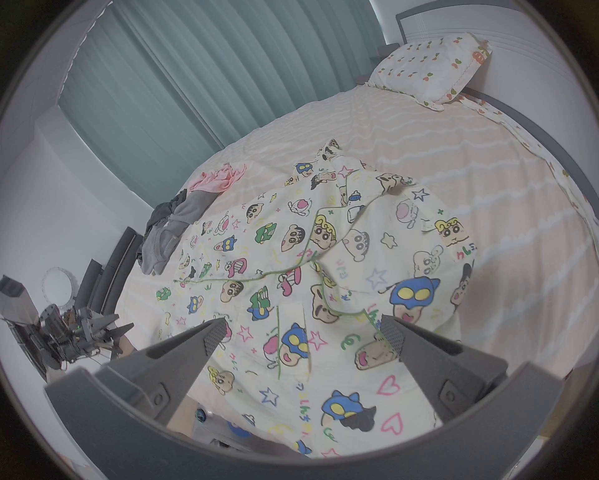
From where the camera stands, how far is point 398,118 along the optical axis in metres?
0.356

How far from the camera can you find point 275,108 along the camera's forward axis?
1.124 metres

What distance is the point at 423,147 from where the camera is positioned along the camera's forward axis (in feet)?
0.841

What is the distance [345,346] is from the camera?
14.4cm

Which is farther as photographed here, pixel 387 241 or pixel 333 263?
pixel 333 263

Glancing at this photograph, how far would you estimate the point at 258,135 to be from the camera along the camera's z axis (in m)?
0.910

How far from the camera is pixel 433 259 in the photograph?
0.149 m

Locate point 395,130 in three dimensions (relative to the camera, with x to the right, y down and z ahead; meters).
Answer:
(0.244, -0.279, 0.328)

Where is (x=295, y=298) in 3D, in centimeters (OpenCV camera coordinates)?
(-0.5, 7.6, 20.2)

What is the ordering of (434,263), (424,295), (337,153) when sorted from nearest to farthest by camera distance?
(424,295), (434,263), (337,153)

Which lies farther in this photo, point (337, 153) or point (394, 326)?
point (337, 153)

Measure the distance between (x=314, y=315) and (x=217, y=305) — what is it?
174 millimetres

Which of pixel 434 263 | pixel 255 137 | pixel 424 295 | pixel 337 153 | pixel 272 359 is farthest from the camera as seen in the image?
pixel 255 137

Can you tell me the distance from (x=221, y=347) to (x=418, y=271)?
0.928 feet

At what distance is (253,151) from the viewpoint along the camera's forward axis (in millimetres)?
704

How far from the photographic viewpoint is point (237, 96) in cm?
101.4

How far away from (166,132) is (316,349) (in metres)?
2.065

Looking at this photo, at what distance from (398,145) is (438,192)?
16.4 cm

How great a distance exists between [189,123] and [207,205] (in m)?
1.306

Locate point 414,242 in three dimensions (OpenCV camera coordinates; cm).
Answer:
(14.1, 0.3, 17.4)

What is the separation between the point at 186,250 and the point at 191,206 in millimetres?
183

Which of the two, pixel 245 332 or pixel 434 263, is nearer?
pixel 434 263

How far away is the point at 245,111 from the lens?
3.678ft
